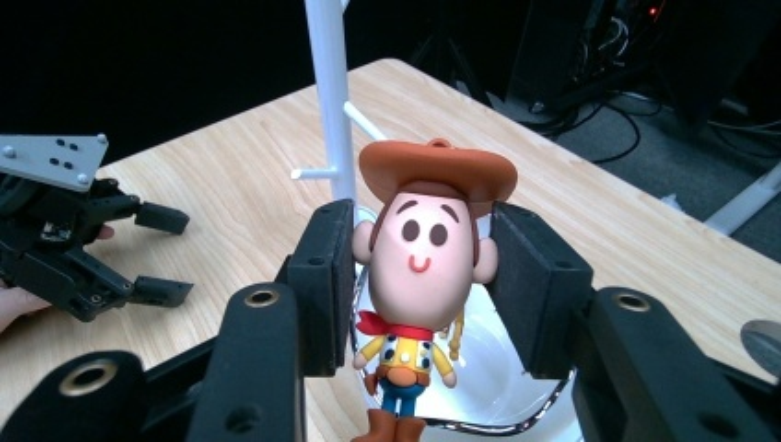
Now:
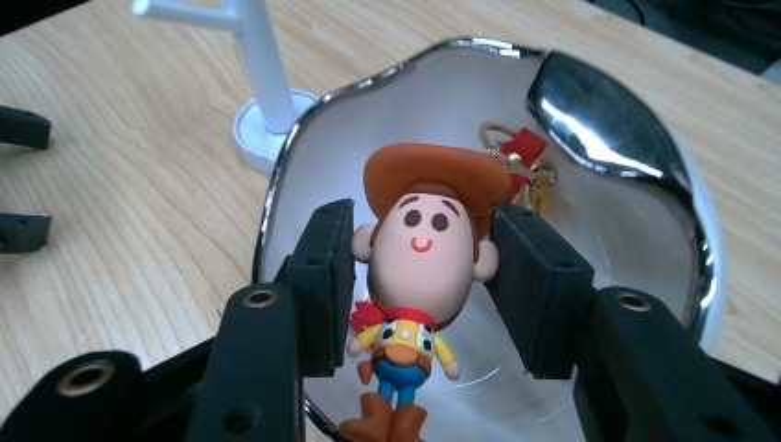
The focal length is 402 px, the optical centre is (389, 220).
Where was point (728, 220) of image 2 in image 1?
hidden
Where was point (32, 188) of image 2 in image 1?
[172, 262]
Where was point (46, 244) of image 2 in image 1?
[184, 302]
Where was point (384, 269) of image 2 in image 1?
moved
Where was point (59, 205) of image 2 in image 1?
[191, 275]
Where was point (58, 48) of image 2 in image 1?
[186, 161]
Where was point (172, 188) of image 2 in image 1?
[269, 269]
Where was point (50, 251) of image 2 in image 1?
[186, 307]
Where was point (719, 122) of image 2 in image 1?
[656, 246]
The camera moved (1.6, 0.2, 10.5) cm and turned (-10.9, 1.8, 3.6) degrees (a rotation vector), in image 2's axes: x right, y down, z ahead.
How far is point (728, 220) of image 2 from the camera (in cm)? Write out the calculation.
Match in image 1: hidden, so can't triangulate
Estimated depth ≈ 21.0 cm
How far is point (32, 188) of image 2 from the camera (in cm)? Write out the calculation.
Match in image 1: (172, 262)
Lens distortion: small
Without the rotation = (172, 262) rotated by (10.9, -1.8, -3.6) degrees = (157, 200)
Disparity in x = 157 − 32 = 125 px
Pixels from centre = 157 − 389 = -232 px
Depth = (focal length × move right − pixels from centre × move ahead) / disparity = (402 × 1.6 − (-232) × 10.5) / 125 = (643.2 − (-2436)) / 125 = 3079.2 / 125 = 24.6 cm
